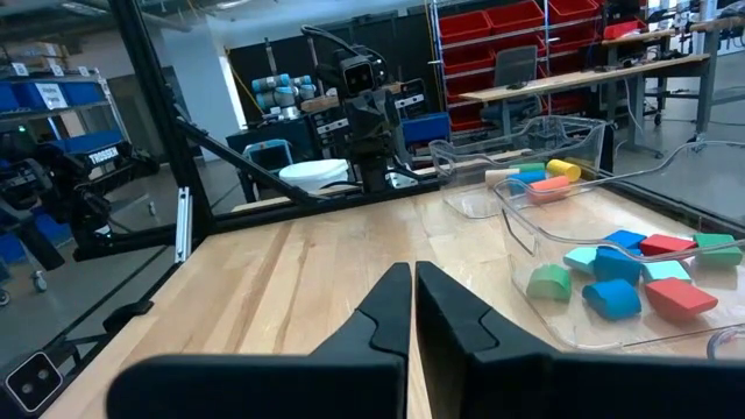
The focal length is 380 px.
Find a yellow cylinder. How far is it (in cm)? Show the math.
Location: (560, 168)
Edges: (547, 164), (580, 175)
Size in pixels = sqrt((580 - 547)^2 + (175 - 164)^2) = 35 px
Physical size ≈ 5.8 cm
Distance = focal length * physical size / size in pixels = 380 * 5.8 / 35 = 63.0 cm
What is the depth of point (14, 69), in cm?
329.5
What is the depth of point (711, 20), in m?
2.864
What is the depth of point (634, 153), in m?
3.341
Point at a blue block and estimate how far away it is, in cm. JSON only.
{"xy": [614, 267], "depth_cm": 36.5}
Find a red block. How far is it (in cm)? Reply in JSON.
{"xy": [679, 300], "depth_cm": 30.5}
